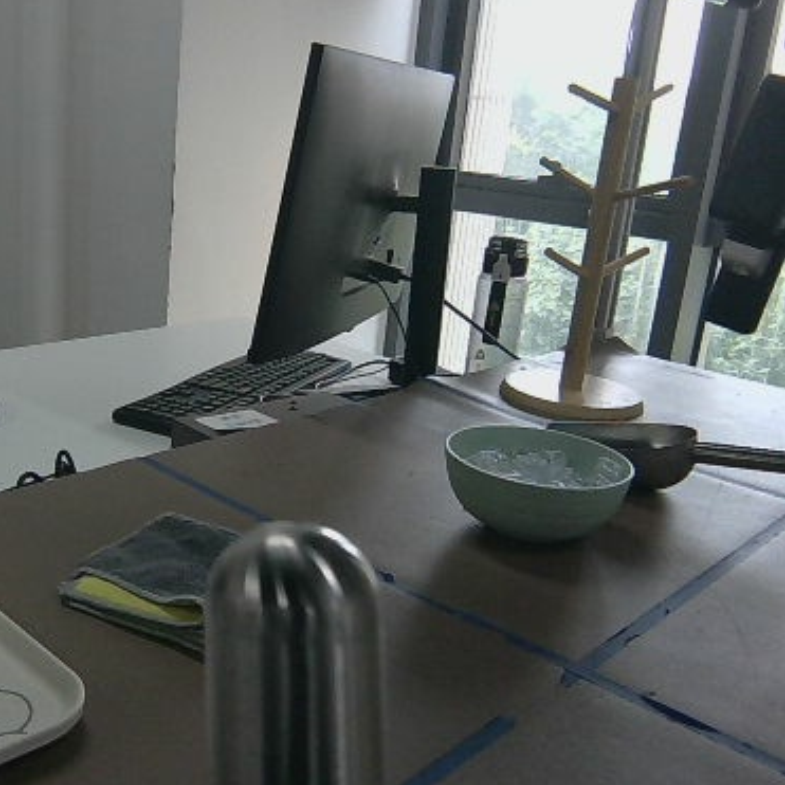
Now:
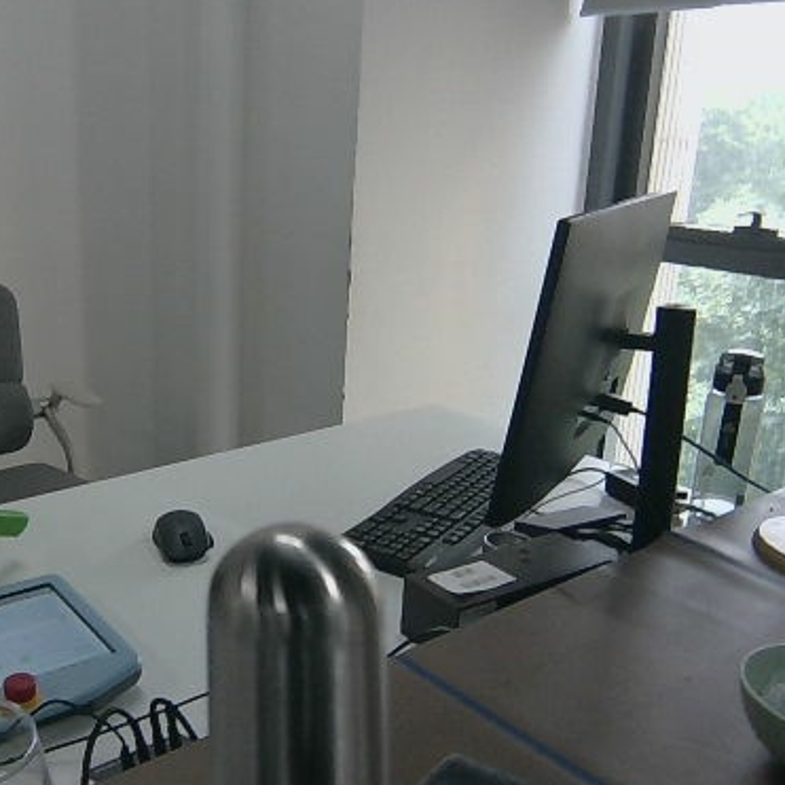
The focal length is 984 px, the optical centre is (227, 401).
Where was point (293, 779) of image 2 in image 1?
moved
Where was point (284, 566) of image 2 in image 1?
on the gripper
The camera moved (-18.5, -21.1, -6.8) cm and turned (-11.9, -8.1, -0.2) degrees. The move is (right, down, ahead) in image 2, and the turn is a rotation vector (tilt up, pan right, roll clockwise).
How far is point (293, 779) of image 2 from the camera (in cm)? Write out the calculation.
Same point in image 1: it moved, so can't triangulate
Depth ≈ 9.4 cm
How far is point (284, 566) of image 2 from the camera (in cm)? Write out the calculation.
Same point in image 1: it moves with the camera, so can't triangulate
Depth ≈ 9.9 cm
